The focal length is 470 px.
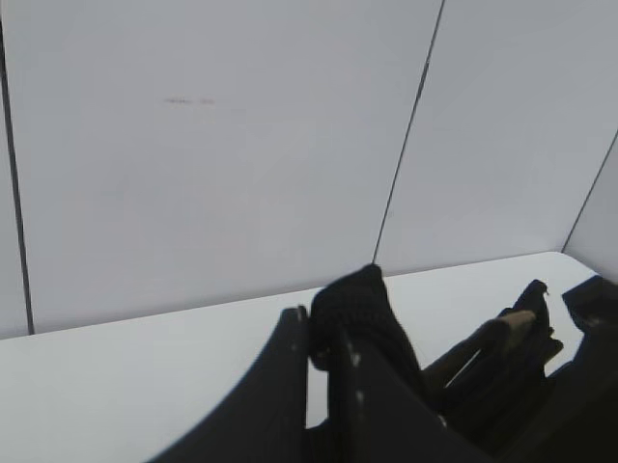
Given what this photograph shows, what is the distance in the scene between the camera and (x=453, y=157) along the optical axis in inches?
24.08

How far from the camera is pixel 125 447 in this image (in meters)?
0.375

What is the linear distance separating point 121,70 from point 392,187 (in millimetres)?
336

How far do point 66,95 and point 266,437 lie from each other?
15.93 inches

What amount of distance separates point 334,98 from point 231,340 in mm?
278

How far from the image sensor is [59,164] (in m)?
0.417

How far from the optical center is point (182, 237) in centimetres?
50.3

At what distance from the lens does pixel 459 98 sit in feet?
1.868

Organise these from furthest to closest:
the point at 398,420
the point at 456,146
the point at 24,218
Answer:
the point at 456,146 > the point at 24,218 > the point at 398,420

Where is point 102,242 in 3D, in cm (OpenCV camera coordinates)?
(-20.5, 2.4, 46.7)

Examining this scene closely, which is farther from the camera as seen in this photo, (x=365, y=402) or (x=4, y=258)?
(x=4, y=258)

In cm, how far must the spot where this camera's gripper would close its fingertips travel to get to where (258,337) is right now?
41.0

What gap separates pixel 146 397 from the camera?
0.419 meters

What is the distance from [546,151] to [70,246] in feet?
2.030

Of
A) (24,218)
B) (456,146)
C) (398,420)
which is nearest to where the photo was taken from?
(398,420)

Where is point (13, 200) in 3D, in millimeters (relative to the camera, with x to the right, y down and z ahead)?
(-259, -16, 415)

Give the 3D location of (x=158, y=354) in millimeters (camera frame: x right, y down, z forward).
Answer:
(-150, 134, 466)

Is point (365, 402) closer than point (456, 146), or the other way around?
point (365, 402)

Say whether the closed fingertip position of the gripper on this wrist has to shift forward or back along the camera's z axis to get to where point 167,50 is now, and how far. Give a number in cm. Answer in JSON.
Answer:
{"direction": "forward", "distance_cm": 29.1}

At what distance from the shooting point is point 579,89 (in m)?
0.648

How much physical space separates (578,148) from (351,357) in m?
0.740

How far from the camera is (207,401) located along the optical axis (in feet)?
1.405

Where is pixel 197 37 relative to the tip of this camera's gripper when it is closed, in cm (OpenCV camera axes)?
(-10.2, -19.0, 29.6)

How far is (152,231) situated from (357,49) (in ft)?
0.919

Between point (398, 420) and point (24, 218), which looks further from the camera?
point (24, 218)

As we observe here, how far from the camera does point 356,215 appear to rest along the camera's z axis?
23.30 inches

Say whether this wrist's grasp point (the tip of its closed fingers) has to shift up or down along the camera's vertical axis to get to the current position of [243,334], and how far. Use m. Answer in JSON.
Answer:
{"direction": "down", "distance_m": 0.093}
